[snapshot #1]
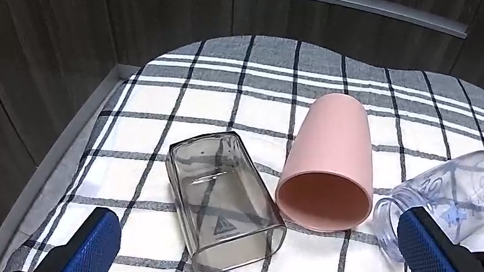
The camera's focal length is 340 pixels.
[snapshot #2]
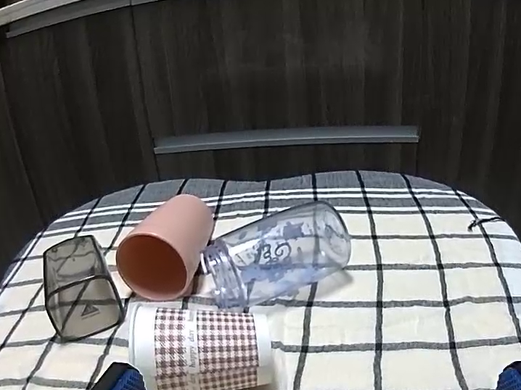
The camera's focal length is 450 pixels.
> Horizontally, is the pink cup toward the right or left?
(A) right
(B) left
(B) left
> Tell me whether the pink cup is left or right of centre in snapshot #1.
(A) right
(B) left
(A) right
